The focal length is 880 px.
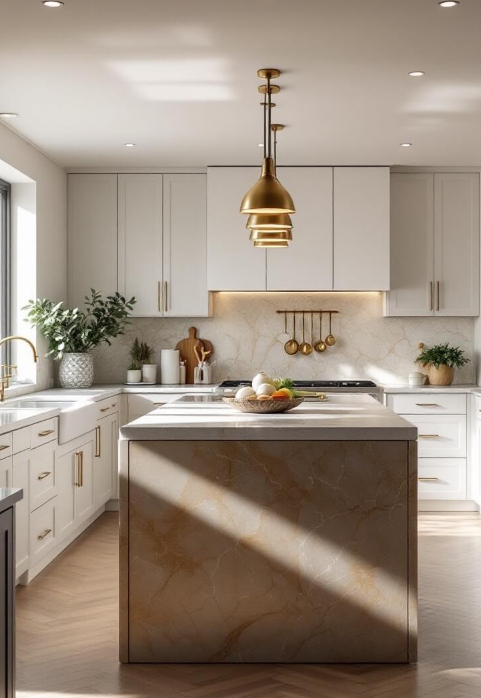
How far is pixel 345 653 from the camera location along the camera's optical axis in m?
3.49

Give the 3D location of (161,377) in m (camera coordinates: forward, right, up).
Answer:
(7.08, -0.64, -0.23)

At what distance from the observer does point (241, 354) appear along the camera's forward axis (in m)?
7.19

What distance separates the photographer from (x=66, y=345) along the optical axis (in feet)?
21.2

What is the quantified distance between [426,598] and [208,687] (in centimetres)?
152

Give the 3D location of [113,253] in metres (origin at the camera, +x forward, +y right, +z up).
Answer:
(6.97, -1.00, 0.75)

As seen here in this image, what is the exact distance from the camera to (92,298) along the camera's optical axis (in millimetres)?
6961

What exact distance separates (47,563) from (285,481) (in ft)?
7.06

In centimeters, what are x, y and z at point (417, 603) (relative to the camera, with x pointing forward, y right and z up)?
(358, 73, -104)

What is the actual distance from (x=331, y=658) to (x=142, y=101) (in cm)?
312

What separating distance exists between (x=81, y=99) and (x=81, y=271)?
7.33ft

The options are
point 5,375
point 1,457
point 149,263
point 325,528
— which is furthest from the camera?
point 149,263

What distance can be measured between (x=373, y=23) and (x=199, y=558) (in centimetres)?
232

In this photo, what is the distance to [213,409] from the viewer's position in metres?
4.32

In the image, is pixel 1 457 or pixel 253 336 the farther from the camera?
pixel 253 336

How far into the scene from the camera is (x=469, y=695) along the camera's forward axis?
3143mm

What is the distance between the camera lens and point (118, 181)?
697 cm

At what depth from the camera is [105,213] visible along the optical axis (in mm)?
6972

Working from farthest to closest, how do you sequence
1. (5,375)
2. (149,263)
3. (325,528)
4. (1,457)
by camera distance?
(149,263), (5,375), (1,457), (325,528)

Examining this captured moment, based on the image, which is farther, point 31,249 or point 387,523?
point 31,249

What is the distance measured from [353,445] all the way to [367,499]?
0.73 ft

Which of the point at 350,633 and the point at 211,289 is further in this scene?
the point at 211,289

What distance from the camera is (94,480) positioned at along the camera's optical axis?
242 inches
